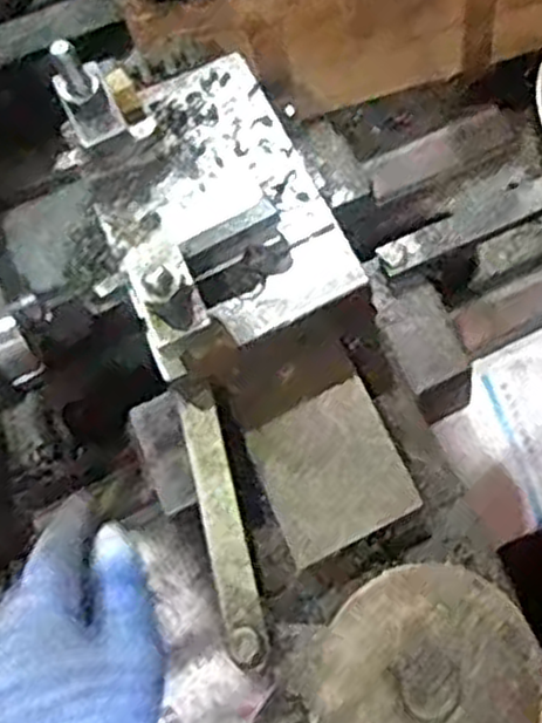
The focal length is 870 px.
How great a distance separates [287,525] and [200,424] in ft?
0.214

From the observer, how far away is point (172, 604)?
0.587 metres

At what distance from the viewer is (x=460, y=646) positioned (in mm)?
394

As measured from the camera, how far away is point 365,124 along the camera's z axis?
27.95 inches

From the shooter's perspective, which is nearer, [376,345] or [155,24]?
[376,345]

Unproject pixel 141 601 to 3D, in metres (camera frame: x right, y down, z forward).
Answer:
(-0.050, 0.094, 0.376)

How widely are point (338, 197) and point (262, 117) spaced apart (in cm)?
7.1

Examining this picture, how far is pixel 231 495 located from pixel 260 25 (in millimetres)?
349

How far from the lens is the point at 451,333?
48.6cm

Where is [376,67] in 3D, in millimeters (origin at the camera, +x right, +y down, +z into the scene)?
(85, -239, 679)

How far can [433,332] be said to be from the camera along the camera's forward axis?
0.486 m

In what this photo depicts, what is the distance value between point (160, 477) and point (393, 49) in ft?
1.272

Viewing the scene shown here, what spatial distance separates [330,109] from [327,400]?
0.326 metres

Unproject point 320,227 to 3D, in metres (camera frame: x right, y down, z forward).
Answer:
(0.027, -0.072, 0.458)

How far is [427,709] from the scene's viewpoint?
390mm

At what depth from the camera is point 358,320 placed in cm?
48.7

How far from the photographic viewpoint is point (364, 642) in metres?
0.406

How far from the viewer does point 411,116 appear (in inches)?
28.25

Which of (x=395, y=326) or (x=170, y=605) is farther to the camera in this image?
(x=170, y=605)

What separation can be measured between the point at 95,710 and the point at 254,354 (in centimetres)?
19.5
